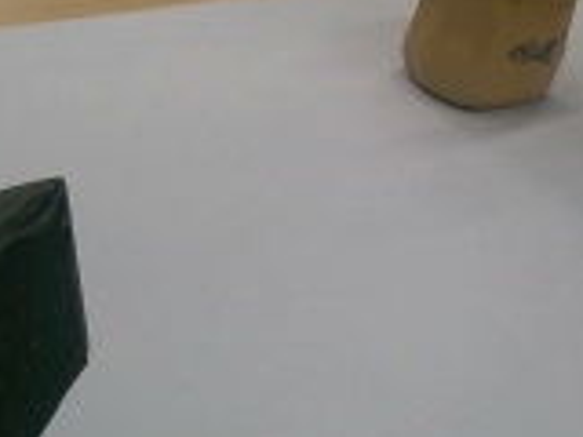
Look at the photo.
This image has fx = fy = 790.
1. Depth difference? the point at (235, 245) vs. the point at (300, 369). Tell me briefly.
Approximately 4.6 cm.
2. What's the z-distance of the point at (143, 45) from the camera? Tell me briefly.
Depth: 40.5 cm.
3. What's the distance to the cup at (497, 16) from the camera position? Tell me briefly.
The cup at (497, 16) sits about 36.2 cm away.
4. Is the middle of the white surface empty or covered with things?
The middle of the white surface is empty.
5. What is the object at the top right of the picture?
It looks like the lower part of a tan cup or similar container with dark writing on it.
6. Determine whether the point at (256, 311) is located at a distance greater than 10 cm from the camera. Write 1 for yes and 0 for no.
1
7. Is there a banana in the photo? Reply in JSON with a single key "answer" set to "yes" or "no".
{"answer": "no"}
